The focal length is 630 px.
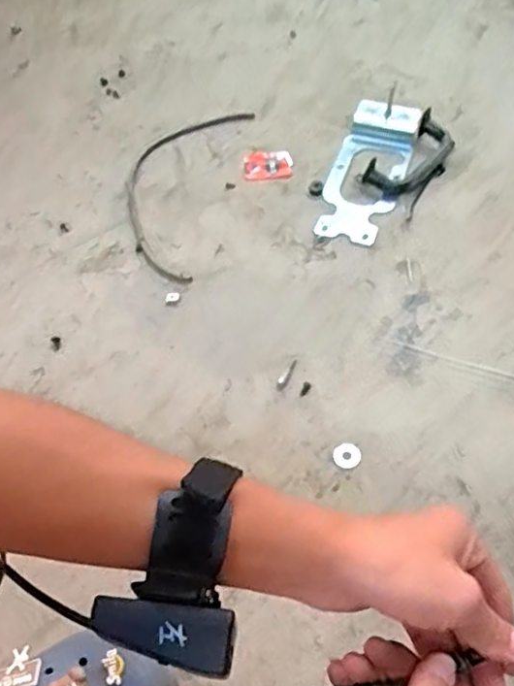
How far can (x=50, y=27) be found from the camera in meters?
1.160

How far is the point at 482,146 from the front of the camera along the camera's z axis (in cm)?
96.4

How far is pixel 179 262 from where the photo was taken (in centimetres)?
84.7

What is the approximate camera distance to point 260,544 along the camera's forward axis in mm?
295

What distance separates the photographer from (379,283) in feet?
2.659

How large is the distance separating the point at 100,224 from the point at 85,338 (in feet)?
0.625

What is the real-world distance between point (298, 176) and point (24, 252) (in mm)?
397

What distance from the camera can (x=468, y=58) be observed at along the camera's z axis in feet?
3.564

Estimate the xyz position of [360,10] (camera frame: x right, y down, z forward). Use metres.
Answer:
(0.177, -0.571, 1.183)

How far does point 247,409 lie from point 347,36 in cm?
73.8

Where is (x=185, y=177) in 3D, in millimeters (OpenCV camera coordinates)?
(-104, -236, 943)

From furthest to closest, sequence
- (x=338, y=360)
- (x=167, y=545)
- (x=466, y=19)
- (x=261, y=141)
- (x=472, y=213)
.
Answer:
(x=466, y=19) → (x=261, y=141) → (x=472, y=213) → (x=338, y=360) → (x=167, y=545)

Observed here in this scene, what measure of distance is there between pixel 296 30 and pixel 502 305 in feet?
2.124

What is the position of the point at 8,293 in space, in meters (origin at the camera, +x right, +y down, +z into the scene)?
(-0.325, -0.063, 0.823)

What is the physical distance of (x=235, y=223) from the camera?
89.1 cm

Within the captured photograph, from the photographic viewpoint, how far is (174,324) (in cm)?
78.3

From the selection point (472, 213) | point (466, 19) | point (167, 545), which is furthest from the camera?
point (466, 19)

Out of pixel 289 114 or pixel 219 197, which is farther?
pixel 289 114

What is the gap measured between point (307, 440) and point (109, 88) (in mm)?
688

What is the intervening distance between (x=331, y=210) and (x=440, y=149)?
0.611 ft

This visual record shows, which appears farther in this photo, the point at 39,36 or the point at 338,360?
the point at 39,36

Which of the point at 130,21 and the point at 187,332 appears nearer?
the point at 187,332

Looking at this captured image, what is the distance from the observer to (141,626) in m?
0.290
